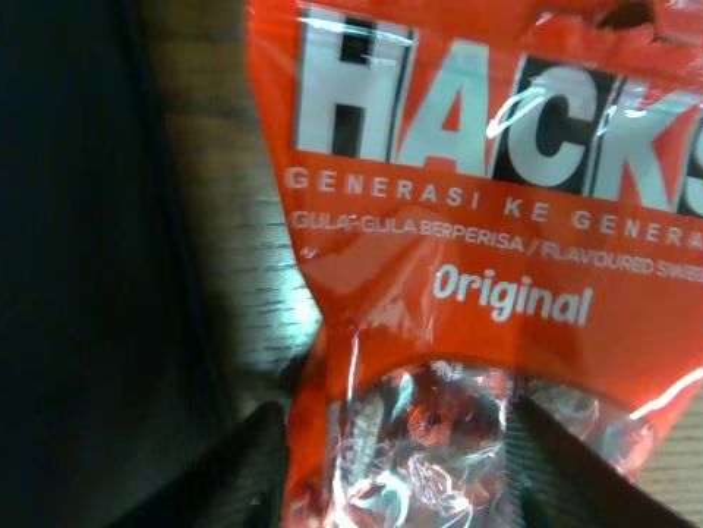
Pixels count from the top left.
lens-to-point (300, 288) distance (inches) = 5
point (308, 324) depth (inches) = 5
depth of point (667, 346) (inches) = 3
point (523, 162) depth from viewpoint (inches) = 3
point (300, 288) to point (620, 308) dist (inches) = 3
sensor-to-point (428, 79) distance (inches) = 3
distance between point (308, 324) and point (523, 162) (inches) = 3
